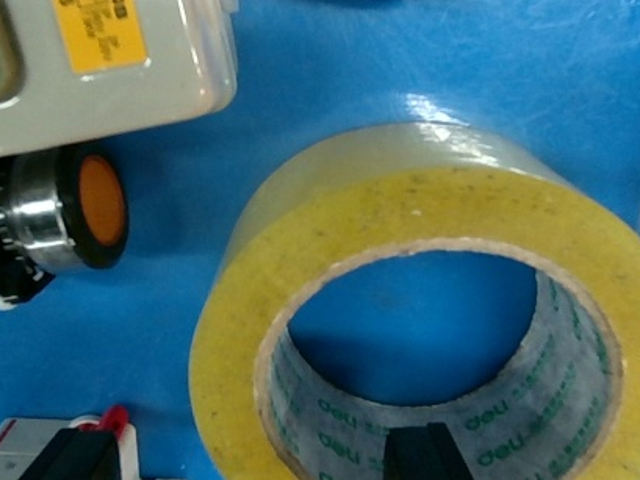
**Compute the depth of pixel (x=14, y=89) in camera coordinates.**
0.108m

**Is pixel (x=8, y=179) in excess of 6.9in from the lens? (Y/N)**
N

